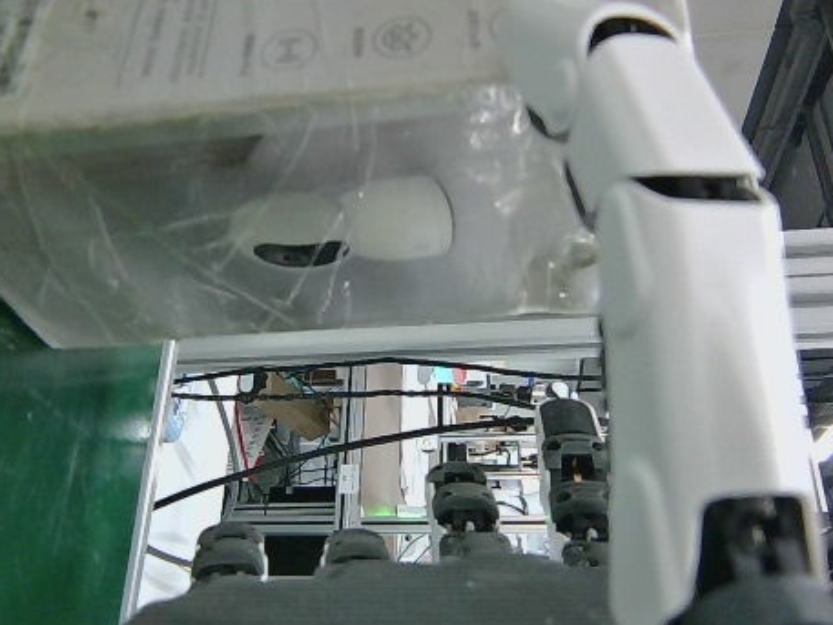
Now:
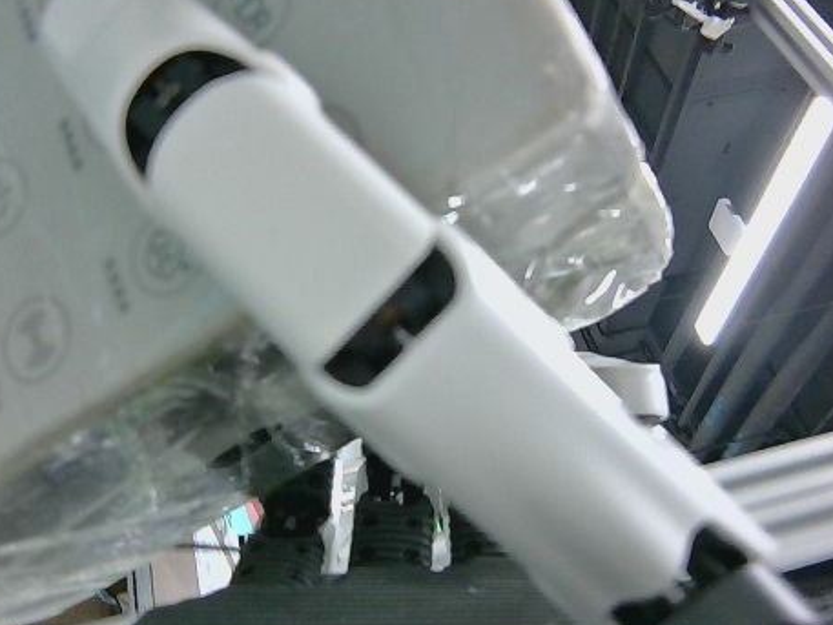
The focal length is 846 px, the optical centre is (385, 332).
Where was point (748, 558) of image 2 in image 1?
on the gripper
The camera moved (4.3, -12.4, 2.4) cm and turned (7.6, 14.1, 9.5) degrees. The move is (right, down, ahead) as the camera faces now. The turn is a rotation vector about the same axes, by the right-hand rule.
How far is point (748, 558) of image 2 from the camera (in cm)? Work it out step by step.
Match in image 1: it moves with the camera, so can't triangulate
Depth by eye ≈ 11.7 cm
